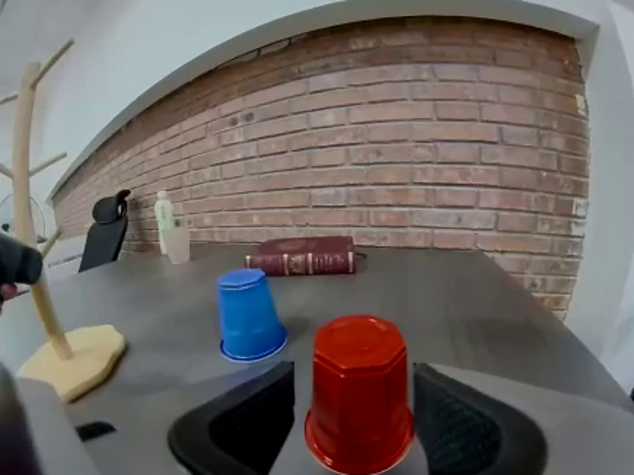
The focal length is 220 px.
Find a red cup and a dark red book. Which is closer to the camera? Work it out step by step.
Red cup: at (357, 426), depth ≈ 9.4 cm
Dark red book: at (283, 257), depth ≈ 41.7 cm
Comparison: 9.4 < 41.7
Answer: red cup
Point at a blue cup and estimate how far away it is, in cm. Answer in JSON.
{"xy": [251, 330], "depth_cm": 19.5}
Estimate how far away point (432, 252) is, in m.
0.563
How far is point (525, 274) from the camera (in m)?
0.541
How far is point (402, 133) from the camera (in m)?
0.544
